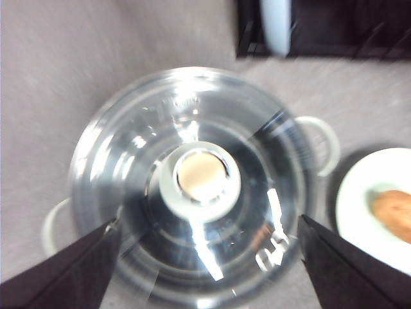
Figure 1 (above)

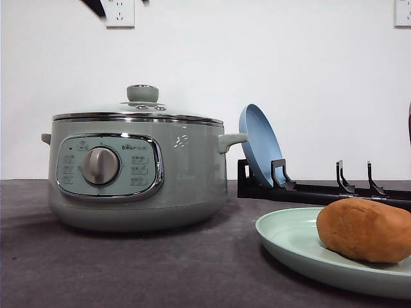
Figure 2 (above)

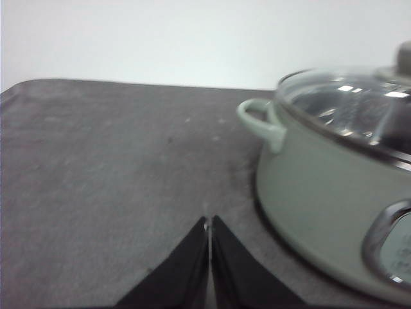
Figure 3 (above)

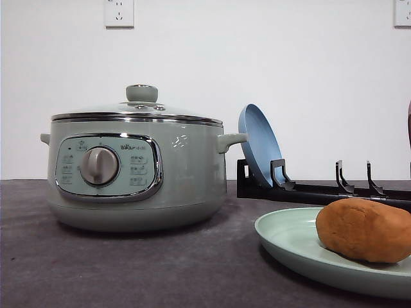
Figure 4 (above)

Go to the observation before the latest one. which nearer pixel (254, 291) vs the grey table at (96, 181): pixel (254, 291)
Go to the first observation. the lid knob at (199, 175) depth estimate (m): 0.234
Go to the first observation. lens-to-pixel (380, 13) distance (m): 0.476
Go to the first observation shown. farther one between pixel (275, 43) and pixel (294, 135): pixel (275, 43)
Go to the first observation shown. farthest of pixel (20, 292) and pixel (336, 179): pixel (336, 179)
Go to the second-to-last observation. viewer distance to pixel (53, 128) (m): 0.487
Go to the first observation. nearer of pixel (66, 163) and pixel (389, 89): pixel (66, 163)
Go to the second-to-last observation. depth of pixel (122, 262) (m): 0.273
